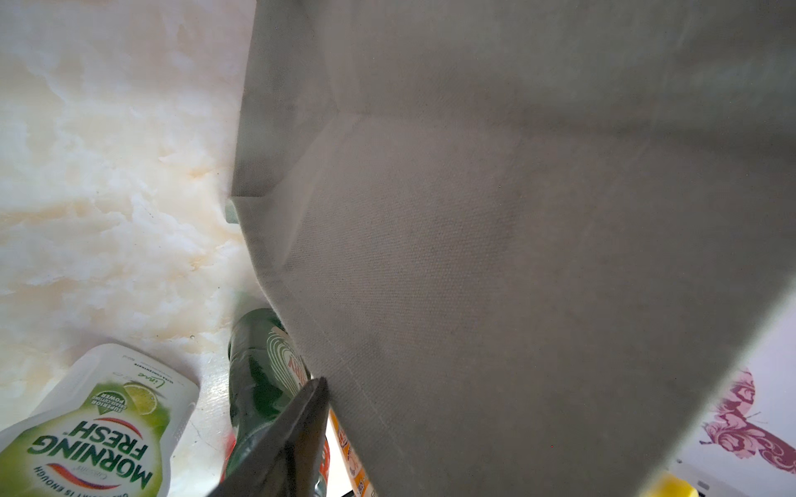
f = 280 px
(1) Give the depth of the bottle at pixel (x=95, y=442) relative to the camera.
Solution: approx. 6.1 inches
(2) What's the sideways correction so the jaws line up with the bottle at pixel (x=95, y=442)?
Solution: left: 6.7 inches
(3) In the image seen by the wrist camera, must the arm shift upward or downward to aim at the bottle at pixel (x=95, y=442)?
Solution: down
